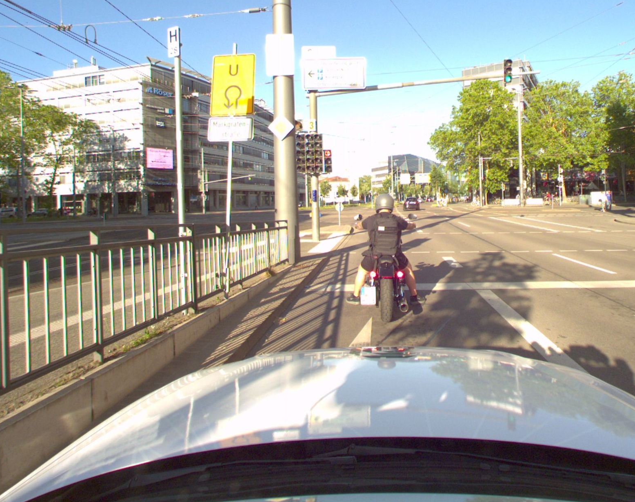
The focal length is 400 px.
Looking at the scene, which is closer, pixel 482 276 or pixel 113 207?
pixel 482 276

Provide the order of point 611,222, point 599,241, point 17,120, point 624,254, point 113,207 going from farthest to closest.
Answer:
point 113,207 → point 17,120 → point 611,222 → point 599,241 → point 624,254

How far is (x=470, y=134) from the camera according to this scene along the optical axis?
5643cm

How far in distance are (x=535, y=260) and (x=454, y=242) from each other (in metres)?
4.13

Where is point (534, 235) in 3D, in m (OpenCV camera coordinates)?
(8.50, -0.55, 14.45)

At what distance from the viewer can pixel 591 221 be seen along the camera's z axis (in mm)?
20151

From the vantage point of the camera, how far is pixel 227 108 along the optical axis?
5556 mm

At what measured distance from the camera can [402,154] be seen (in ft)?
114

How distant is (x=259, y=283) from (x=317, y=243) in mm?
7280

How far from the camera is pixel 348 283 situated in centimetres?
1471

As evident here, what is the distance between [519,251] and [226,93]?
8.57 metres

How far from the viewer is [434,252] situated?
10693mm

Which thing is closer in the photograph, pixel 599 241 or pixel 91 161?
pixel 599 241

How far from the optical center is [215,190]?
81.2 meters

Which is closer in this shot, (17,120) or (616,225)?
(616,225)

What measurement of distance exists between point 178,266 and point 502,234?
556 inches

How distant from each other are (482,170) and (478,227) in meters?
45.3

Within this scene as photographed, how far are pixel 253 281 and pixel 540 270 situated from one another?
5.64 m

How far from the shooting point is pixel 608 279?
6.59m

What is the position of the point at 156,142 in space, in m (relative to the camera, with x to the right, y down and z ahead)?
(-26.60, -18.36, 69.82)

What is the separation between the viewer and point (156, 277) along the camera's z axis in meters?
3.86

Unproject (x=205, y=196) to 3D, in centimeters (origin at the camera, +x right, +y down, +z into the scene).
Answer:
(-1951, -983, 7412)

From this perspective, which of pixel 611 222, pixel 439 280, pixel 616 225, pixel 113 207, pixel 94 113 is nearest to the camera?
pixel 439 280
